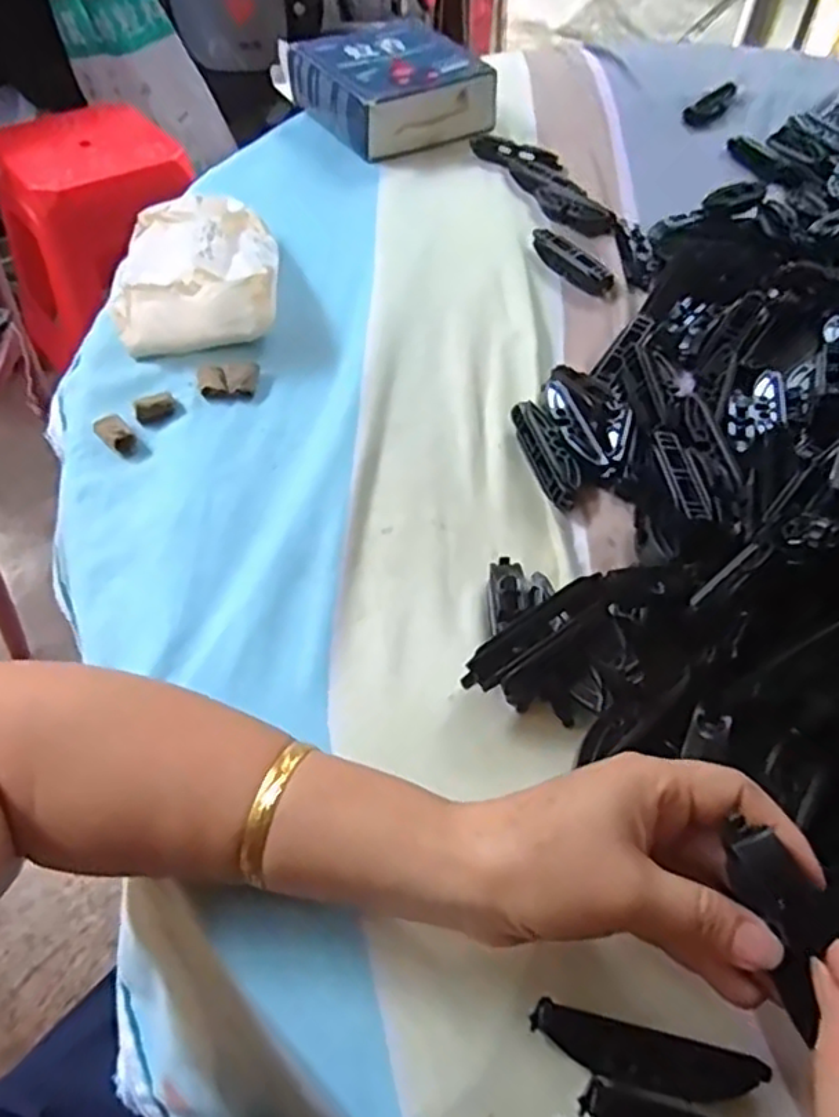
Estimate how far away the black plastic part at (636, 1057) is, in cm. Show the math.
Opposite edges: (529, 1016), (766, 1083)
Actual size: about 8.7 cm
Size in the image = sqrt((766 - 529)^2 + (1083 - 1016)^2) = 246 px
Focal length: about 790 px
Distance = focal length * actual size / size in the image = 790 * 8.7 / 246 = 27.9 cm
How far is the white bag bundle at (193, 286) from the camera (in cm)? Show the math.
Opposite edges: (113, 281), (277, 280)
Actual size: about 11.1 cm
Size in the image = sqrt((277 - 113)^2 + (281 - 280)^2) = 164 px
Distance = focal length * actual size / size in the image = 790 * 11.1 / 164 = 53.5 cm
